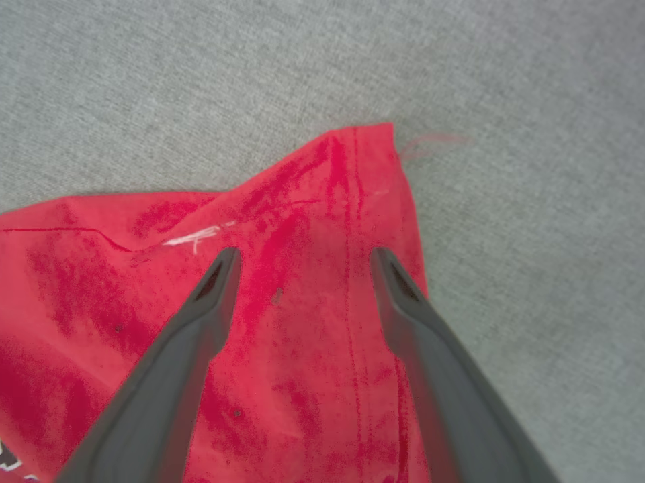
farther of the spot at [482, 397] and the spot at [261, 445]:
spot at [261, 445]
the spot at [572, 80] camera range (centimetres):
12.2
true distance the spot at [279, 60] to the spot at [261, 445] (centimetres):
16.1
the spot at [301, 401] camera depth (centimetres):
14.1
